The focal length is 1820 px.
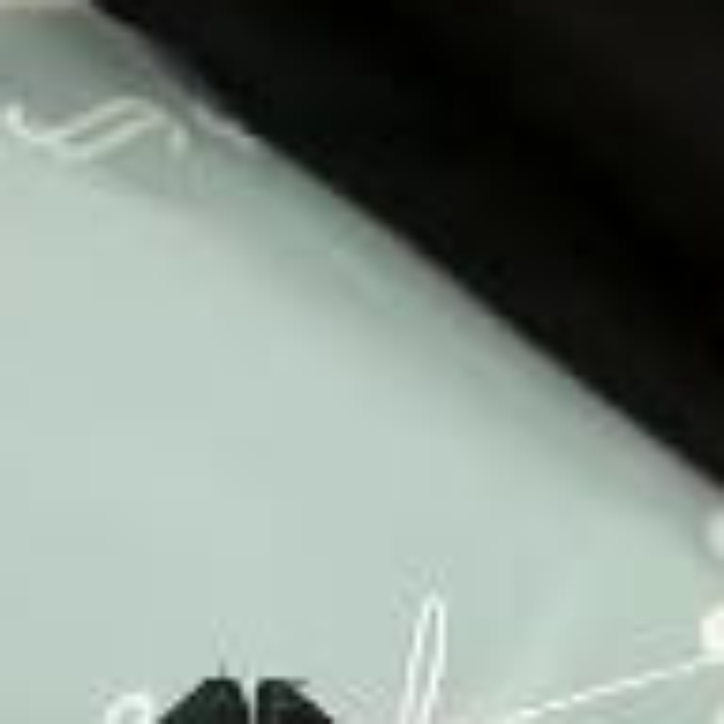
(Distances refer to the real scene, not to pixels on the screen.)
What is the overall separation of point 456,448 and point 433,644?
1.43 inches

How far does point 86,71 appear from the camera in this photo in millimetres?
293

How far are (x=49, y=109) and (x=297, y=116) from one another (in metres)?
0.05

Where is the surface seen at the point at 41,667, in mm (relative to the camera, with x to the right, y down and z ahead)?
(-50, 48, 281)

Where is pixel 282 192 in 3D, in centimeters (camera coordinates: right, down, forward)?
(-1.4, -2.9, 31.5)

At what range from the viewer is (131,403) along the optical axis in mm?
294

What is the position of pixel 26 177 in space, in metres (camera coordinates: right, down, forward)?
(-0.053, -0.029, 0.285)

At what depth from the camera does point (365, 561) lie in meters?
0.32

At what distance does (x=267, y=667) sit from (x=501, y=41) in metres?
0.12

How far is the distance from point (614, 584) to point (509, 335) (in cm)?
5.5

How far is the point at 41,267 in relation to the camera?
11.26 inches

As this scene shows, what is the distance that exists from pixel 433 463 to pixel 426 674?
3.8cm

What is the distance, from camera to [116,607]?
0.952ft

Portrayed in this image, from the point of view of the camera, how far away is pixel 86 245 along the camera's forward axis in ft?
0.95

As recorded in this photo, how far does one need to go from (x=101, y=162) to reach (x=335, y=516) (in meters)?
0.07

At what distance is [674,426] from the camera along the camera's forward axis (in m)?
0.37

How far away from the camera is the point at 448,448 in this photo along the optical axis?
1.095ft

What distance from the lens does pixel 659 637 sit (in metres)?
0.36
